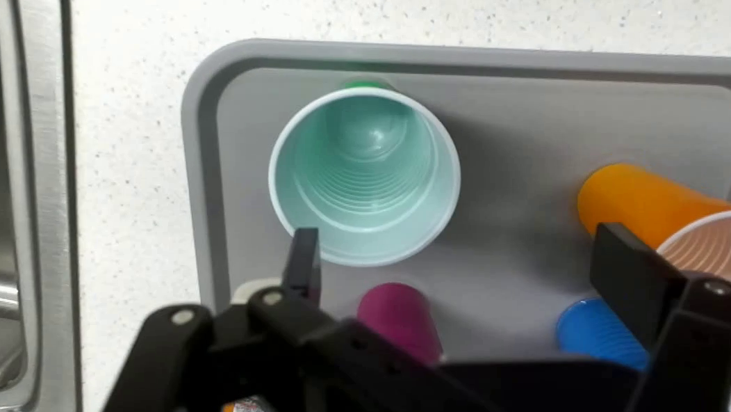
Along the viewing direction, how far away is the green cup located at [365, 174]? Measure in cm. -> 34.3 centimeters
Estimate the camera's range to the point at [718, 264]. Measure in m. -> 0.321 meters
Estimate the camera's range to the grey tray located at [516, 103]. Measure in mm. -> 349 millimeters
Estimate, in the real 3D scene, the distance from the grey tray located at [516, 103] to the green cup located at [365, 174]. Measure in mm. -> 116 millimeters
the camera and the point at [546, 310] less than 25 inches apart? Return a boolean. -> True
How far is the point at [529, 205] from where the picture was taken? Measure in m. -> 0.383 meters
